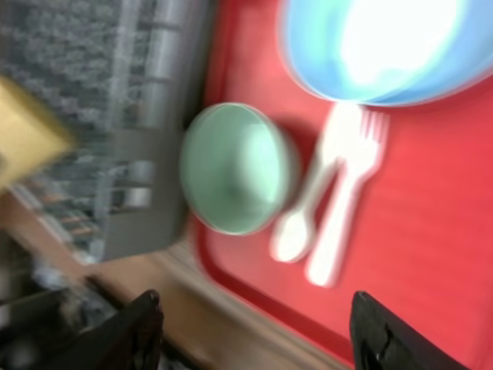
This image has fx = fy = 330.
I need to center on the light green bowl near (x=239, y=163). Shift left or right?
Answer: Left.
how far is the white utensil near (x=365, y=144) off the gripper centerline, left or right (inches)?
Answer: Right: 3.4 inches.
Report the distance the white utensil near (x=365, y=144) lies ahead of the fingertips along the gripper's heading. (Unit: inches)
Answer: 7.3 inches.
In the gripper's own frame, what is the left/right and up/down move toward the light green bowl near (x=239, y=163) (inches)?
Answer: Left: 0.7 inches; down: 2.2 inches.
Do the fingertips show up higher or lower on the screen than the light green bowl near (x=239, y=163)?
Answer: Lower.
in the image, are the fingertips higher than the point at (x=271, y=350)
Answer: Yes.
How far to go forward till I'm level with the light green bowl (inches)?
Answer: 10.2 inches.
